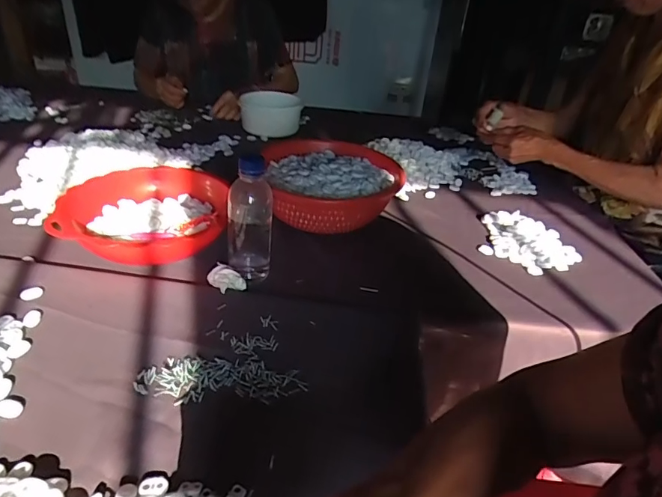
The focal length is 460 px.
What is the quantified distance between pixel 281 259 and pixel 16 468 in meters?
0.388

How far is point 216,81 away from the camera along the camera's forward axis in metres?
1.406

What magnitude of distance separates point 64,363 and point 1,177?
0.553 meters

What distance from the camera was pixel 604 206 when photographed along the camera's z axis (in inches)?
36.07

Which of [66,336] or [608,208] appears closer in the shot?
[66,336]

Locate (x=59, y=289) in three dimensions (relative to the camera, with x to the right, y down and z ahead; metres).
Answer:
(-0.334, 0.050, 0.568)

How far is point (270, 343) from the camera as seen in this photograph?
1.737 feet

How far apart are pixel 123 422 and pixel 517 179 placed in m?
0.905

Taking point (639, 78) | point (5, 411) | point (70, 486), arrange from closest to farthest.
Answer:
point (70, 486), point (5, 411), point (639, 78)

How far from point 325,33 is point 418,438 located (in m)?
2.611

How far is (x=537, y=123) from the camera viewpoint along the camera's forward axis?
3.558ft

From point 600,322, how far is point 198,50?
1.219 meters

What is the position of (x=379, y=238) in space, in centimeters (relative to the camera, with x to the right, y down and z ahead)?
(8.0, -1.7, 76.7)

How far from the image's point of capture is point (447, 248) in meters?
0.774

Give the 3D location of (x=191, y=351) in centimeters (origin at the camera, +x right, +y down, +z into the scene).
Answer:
(-15.2, 11.2, 50.4)

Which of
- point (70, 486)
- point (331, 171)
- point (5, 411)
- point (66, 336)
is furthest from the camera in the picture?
point (331, 171)

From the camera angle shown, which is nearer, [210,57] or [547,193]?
[547,193]

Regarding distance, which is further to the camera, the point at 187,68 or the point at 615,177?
the point at 187,68

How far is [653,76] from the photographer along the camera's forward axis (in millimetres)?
815

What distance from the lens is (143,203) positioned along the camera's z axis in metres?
0.742

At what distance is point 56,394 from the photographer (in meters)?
0.443

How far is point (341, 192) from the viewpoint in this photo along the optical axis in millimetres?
712

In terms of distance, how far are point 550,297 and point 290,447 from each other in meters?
0.446
